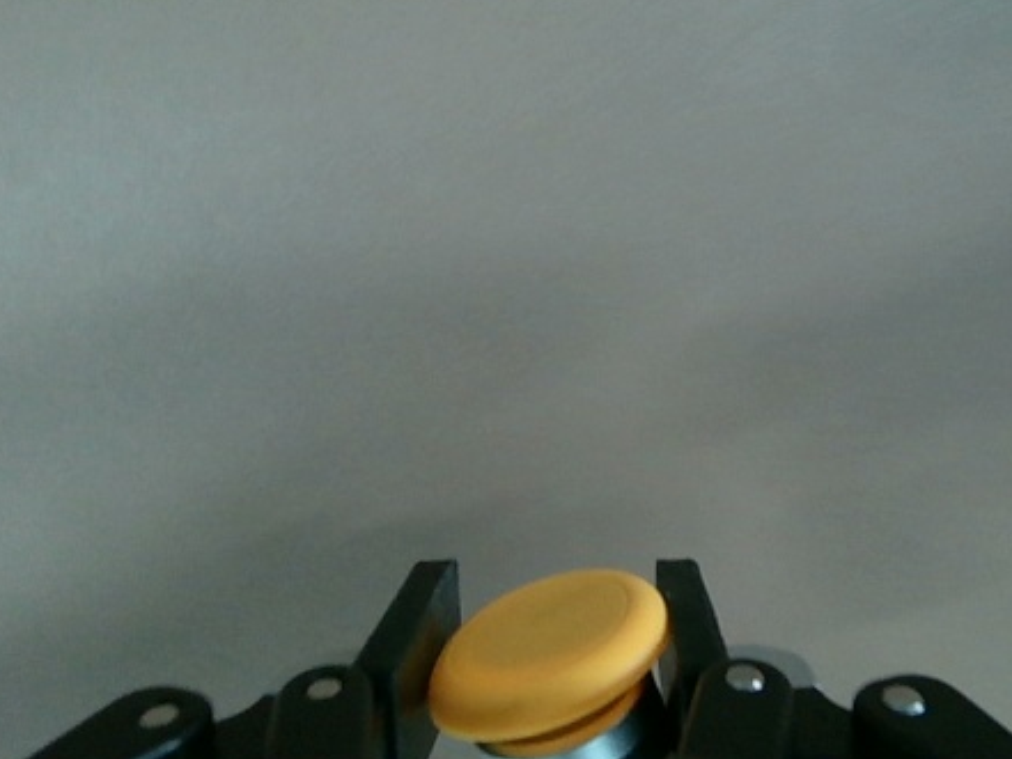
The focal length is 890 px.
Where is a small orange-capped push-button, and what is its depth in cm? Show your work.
Position in the image: (549, 666)
Opposite edges: (432, 714), (667, 616)
Size in pixels = √((667 − 432)² + (714 − 616)²) = 255 px
True size ≈ 3.8 cm
Depth = focal length × true size ÷ size in pixels = 890 × 3.8 ÷ 255 = 13.3 cm
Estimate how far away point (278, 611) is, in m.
0.270
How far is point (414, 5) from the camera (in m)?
0.237
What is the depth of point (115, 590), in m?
0.270
